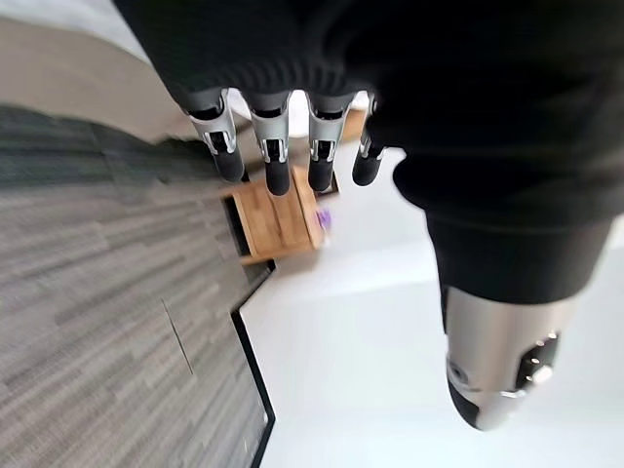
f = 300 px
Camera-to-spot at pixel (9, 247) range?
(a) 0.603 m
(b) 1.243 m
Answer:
(a)
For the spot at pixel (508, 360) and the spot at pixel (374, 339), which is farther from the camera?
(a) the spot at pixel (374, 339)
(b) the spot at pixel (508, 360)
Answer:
(a)
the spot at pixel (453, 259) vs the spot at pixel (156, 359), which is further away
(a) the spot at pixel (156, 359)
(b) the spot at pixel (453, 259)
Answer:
(a)
